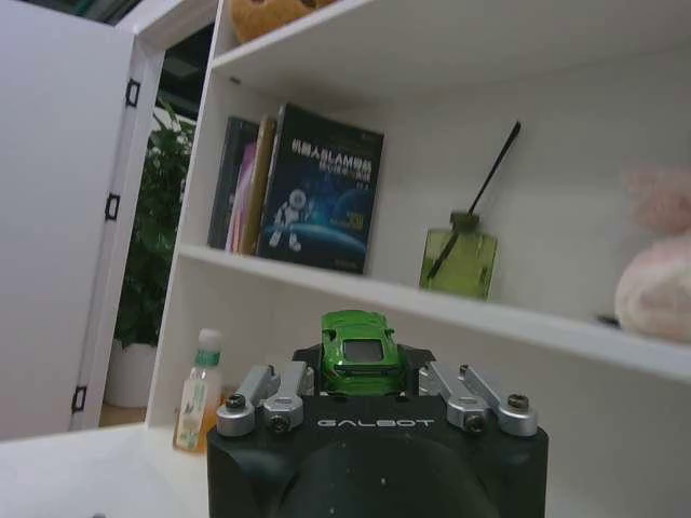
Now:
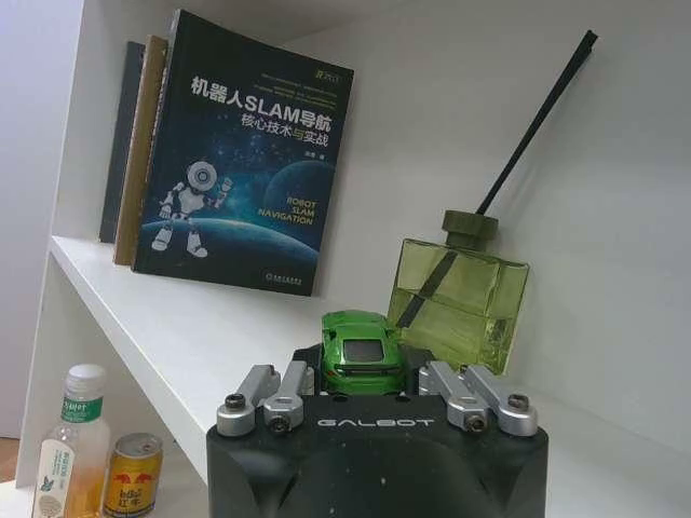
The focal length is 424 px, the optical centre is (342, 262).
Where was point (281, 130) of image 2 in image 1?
[342, 170]
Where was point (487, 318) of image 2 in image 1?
[477, 268]
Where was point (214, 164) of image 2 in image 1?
[304, 192]
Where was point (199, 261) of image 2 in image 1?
[296, 251]
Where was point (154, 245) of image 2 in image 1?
[271, 241]
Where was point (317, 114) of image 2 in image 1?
[363, 160]
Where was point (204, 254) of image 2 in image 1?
[299, 247]
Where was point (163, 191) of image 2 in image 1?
[275, 209]
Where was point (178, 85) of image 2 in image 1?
[285, 146]
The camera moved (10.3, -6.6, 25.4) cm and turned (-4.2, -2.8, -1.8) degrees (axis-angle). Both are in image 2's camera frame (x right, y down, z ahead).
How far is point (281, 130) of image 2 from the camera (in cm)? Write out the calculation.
Match in image 1: (342, 170)
Lens distortion: small
With the camera's turn undone = (342, 170) rotated by (4.2, 2.8, 1.8) degrees = (366, 137)
Parallax in x = 366 - 281 = 85 px
Pixels from centre = 366 - 342 = 24 px
Depth = (focal length × move right - pixels from centre × move ahead) / parallax = (424 × 10.3 - 24 × 25.4) / 85 = (4367.2 - 609.6) / 85 = 3757.6 / 85 = 44.2 cm
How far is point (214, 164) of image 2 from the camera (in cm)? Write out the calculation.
Match in image 1: (304, 192)
Lens distortion: small
With the camera's turn undone = (304, 192) rotated by (4.2, 2.8, 1.8) degrees = (327, 159)
Parallax in x = 327 - 214 = 113 px
Pixels from centre = 327 - 342 = -15 px
Depth = (focal length × move right - pixels from centre × move ahead) / parallax = (424 × 10.3 - (-15) × 25.4) / 113 = (4367.2 - (-381)) / 113 = 4748.2 / 113 = 42.0 cm
